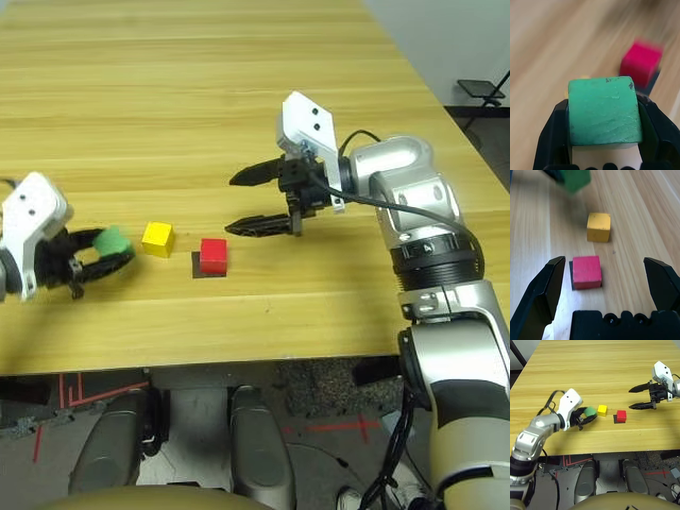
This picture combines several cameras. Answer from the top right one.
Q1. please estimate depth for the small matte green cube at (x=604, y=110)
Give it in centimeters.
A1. 10.9 cm.

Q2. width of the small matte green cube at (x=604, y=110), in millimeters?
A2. 42 mm.

